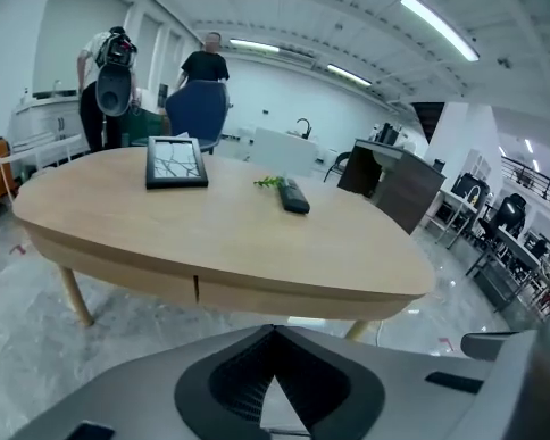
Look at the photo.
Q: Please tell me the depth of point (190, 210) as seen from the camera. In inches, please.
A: 9.1in
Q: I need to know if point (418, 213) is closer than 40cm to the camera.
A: No
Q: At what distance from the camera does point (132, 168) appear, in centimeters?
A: 31.7cm
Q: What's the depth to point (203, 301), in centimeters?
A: 22.9cm
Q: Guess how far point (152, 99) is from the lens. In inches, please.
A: 112.7in
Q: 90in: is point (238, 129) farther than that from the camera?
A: Yes
